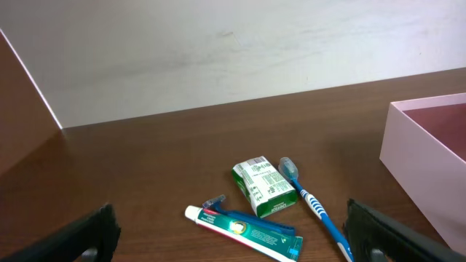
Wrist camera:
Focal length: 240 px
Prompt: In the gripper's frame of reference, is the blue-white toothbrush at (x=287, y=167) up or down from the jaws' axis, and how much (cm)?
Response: Down by 12.6 centimeters.

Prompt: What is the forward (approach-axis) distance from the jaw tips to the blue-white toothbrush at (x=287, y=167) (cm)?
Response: Around 21.4 centimeters.

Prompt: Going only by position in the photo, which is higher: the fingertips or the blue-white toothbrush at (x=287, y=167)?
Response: The blue-white toothbrush at (x=287, y=167).

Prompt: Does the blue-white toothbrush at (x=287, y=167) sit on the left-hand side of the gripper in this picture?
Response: No.

